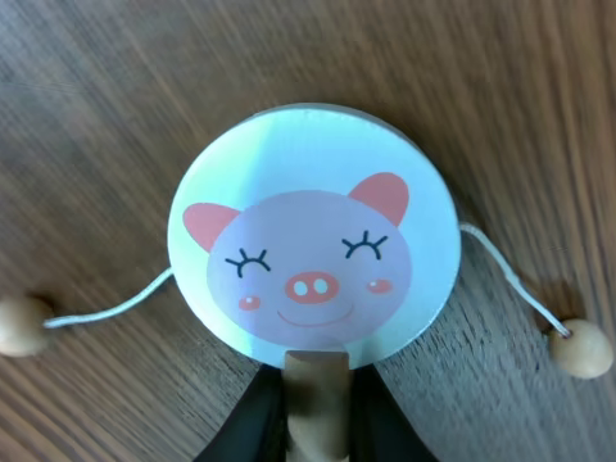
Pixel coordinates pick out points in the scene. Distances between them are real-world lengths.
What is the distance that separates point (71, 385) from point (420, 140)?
9.6 centimetres

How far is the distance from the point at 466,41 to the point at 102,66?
6.0 cm

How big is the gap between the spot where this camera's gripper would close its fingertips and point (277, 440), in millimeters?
20

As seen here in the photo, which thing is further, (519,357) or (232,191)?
(519,357)

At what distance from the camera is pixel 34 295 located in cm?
8.9

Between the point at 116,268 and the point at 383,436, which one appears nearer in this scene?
the point at 383,436

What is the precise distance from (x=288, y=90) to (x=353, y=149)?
17 millimetres

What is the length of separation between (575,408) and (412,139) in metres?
0.085

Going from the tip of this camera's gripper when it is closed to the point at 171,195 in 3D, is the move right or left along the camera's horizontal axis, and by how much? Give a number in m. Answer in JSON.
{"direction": "left", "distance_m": 0.028}

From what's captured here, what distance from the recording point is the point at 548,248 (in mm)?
84

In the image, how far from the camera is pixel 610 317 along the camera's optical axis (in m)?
0.091

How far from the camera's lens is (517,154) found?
0.247 feet

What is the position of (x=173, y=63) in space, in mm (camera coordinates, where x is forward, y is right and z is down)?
(69, -22, -28)

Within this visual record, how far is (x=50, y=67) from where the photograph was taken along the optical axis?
6.9 cm

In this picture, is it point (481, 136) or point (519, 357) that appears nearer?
point (481, 136)

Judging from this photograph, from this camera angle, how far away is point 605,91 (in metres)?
0.070

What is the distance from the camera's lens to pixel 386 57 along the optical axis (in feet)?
0.224

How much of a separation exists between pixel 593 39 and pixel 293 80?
50 millimetres

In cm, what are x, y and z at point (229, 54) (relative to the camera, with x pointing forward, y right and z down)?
(6.8, -1.3, -2.9)

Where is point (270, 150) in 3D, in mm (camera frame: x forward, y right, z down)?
(65, -6, -12)

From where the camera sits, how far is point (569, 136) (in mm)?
74

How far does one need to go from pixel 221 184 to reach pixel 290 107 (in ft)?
0.054

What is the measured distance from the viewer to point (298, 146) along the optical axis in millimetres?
64

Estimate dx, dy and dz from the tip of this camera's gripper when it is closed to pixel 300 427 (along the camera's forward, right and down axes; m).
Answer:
(-0.015, -0.004, 0.004)
